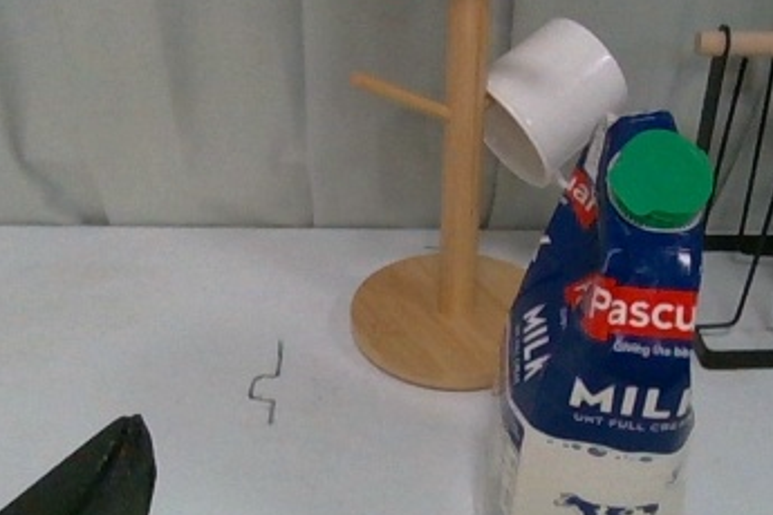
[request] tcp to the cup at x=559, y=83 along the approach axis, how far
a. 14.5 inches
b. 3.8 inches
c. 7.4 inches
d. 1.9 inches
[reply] a
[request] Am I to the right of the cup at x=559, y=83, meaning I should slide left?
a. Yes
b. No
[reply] b
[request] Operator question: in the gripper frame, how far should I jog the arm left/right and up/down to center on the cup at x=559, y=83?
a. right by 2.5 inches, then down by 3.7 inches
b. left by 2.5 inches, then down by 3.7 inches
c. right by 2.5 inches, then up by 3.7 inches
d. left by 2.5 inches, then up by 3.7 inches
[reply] a
